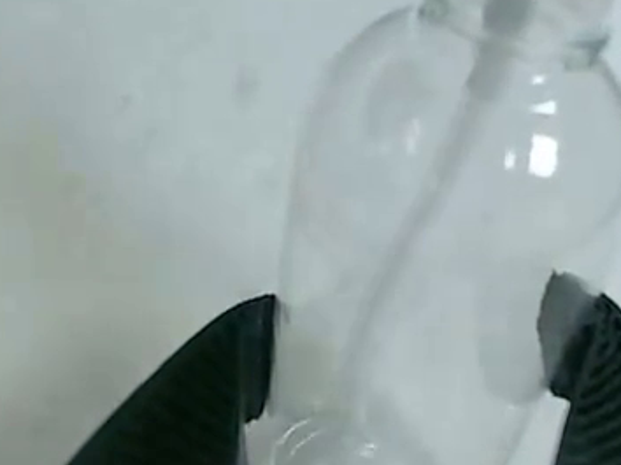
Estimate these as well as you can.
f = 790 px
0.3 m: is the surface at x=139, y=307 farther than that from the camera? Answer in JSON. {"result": false}
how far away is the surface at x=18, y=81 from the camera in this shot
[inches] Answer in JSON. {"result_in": 7.9}
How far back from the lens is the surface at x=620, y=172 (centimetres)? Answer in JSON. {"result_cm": 21.7}
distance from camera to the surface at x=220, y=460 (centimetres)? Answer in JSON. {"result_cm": 9.7}
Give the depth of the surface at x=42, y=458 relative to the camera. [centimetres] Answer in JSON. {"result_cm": 15.0}
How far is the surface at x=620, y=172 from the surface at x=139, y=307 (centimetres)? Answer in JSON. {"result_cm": 13.6}
